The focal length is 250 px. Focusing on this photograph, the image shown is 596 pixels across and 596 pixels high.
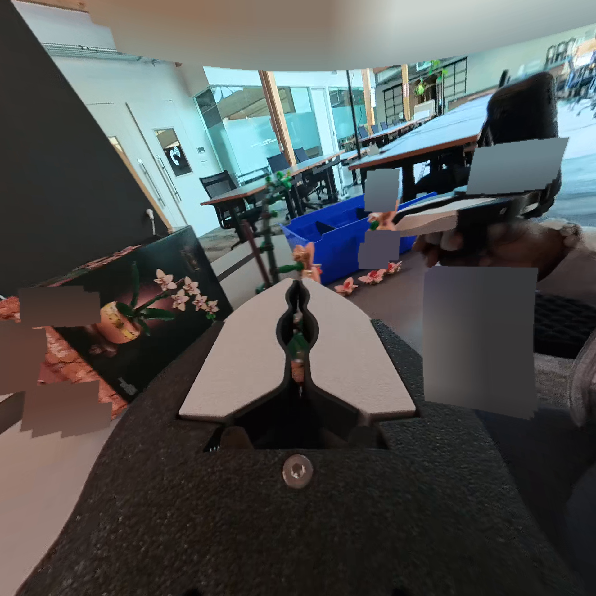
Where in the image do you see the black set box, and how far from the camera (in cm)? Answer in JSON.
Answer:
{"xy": [145, 309], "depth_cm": 38.0}

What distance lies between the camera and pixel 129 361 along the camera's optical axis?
36.8 cm

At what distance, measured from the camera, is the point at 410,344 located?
319 mm

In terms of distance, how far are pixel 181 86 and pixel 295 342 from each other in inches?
255.96

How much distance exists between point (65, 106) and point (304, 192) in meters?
3.602

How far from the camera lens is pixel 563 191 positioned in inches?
86.37

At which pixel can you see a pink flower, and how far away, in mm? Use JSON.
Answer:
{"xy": [304, 255], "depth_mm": 235}

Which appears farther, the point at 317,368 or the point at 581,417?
the point at 581,417

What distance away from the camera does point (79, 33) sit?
3.450 m

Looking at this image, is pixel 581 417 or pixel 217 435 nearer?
pixel 217 435

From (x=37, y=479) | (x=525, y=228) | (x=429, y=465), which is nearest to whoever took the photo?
(x=429, y=465)

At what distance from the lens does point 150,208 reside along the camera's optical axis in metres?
0.497

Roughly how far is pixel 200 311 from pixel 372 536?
46.1 cm

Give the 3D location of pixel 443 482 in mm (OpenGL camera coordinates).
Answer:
(28, -35, -48)

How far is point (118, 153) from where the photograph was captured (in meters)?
0.468

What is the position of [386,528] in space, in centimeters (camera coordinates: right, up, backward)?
(1.5, -3.9, -4.2)

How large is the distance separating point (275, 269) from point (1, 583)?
36.5 centimetres

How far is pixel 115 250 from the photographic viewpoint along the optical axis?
442mm

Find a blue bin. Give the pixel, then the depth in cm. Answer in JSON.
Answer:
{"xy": [335, 238], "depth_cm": 46.3}

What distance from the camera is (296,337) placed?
248 mm

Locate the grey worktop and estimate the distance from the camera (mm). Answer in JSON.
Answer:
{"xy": [387, 306], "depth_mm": 398}

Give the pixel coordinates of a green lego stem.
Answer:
[270,238]
